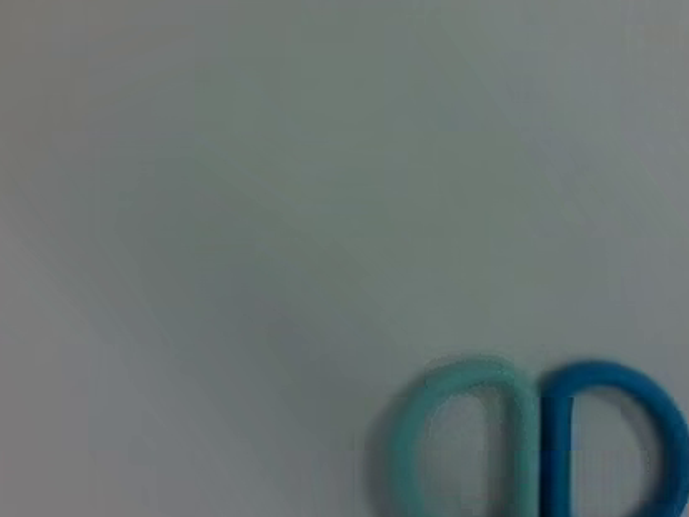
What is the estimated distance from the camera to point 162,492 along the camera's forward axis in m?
0.184

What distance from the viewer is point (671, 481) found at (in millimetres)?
190

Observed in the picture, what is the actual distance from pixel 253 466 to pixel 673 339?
79 mm

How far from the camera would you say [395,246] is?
0.610ft

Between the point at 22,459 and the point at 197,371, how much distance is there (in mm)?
35

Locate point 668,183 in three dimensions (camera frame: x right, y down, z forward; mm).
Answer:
(59, -14, 189)

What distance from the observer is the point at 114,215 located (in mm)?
182

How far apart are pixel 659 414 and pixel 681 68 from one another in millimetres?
63

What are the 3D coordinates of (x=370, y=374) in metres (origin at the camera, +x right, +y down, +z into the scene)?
(0.005, 0.021, 0.186)

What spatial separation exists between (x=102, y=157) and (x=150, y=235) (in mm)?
17

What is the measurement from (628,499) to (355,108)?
0.284 feet

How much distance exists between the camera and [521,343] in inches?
7.40

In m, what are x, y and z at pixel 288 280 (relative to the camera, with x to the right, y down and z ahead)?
(-0.010, 0.004, 0.185)

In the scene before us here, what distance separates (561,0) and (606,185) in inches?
1.37

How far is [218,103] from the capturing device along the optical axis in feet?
0.601

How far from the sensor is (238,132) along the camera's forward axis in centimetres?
18.3

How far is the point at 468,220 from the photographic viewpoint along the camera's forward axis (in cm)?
18.7

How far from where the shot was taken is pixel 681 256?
0.190m
